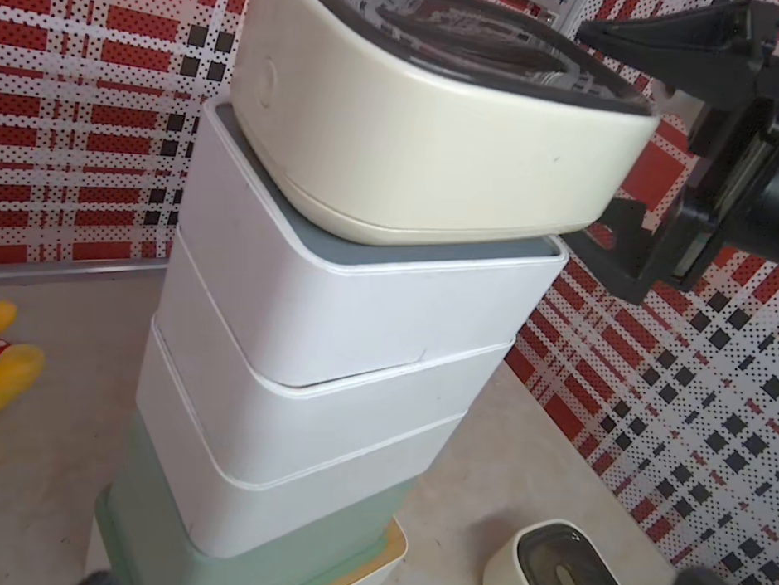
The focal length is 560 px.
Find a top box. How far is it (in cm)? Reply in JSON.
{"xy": [434, 122], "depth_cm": 18.5}
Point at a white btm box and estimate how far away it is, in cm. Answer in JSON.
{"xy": [330, 309], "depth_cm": 21.4}
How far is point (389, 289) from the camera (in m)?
0.22
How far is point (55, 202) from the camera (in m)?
0.64
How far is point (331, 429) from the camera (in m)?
0.27
